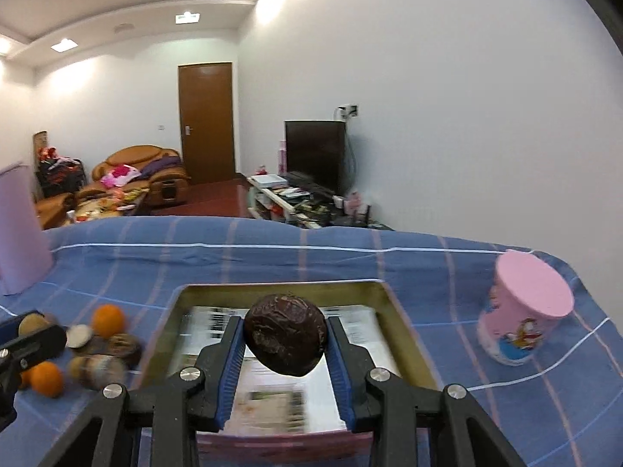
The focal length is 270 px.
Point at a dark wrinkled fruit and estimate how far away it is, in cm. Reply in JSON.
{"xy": [284, 328], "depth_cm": 10.1}
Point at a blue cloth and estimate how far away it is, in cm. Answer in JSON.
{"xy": [132, 274], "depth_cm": 32.0}
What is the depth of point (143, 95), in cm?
312.4
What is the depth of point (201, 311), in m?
0.258
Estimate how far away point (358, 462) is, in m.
0.132
